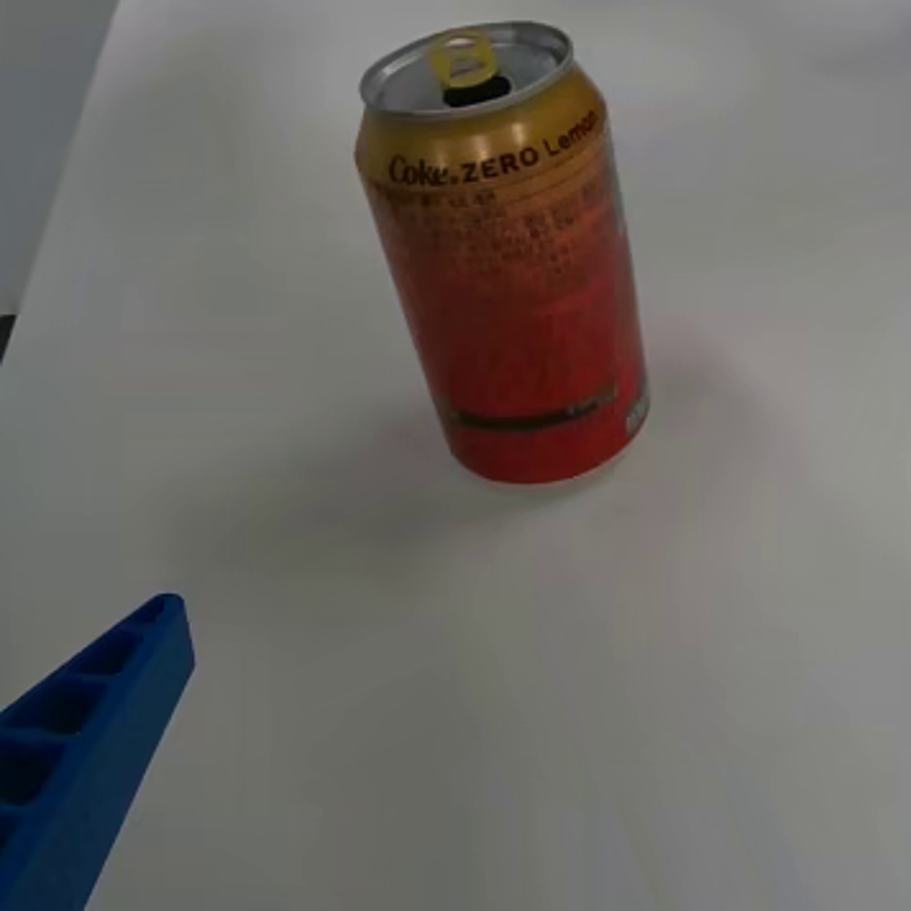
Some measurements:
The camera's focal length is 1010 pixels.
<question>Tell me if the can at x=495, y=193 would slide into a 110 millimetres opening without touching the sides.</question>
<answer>yes</answer>
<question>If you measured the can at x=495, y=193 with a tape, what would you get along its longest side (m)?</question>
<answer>roughly 0.125 metres</answer>
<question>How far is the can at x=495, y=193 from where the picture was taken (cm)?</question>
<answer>roughly 23.5 centimetres</answer>
